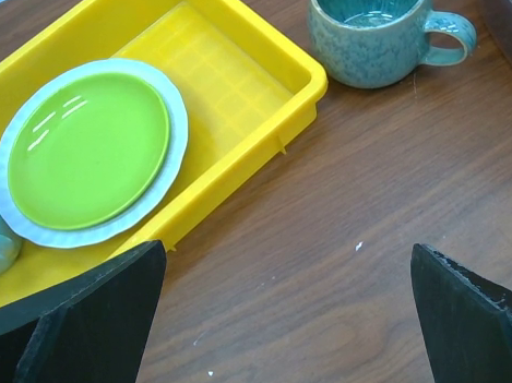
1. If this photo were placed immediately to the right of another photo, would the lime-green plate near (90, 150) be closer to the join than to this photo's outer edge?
yes
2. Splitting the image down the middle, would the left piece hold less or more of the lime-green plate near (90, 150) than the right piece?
more
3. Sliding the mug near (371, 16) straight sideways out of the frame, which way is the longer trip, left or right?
left
